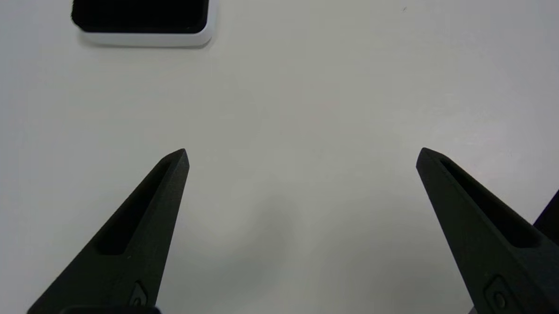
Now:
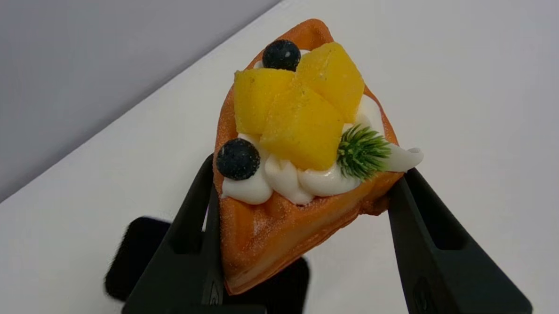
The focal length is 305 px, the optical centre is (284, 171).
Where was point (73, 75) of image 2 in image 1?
out of view
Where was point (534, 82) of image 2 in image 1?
out of view
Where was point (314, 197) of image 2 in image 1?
out of view
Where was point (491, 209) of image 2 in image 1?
out of view
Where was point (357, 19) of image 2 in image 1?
out of view
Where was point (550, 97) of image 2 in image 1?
out of view
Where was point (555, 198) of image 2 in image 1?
out of view
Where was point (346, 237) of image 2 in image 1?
out of view
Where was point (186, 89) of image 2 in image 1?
out of view
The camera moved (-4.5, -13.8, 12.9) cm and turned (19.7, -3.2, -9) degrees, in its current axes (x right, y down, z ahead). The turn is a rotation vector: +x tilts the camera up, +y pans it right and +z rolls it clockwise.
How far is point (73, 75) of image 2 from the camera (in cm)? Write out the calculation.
Match in image 1: out of view, so can't triangulate
Depth ≈ 24.1 cm
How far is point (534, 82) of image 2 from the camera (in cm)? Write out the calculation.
Match in image 1: out of view, so can't triangulate
Depth ≈ 26.0 cm
